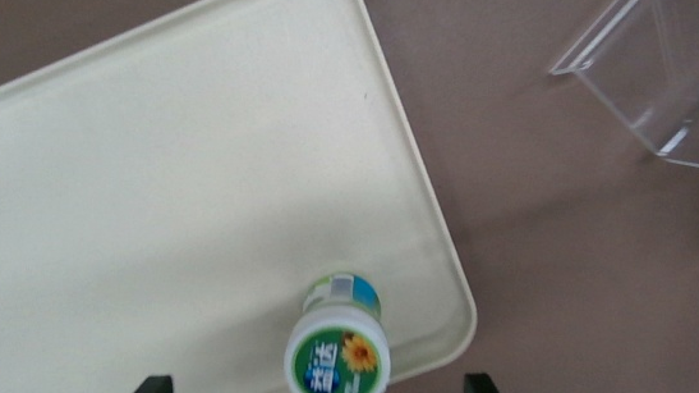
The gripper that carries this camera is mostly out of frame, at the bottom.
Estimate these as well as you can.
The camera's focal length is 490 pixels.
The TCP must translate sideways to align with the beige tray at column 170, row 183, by 0.111 m to the left.
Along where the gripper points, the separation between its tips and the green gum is 0.097 m.
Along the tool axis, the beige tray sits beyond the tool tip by 0.172 m.
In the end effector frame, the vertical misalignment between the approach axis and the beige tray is 0.048 m up.
